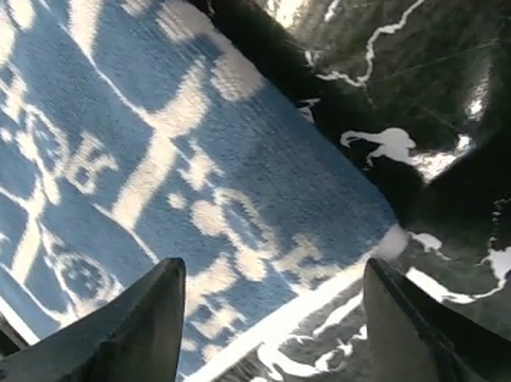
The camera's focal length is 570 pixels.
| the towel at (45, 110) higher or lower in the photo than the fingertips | higher |
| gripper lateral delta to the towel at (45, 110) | 8.1 cm to the left |
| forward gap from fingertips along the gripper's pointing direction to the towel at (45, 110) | 7.1 cm |
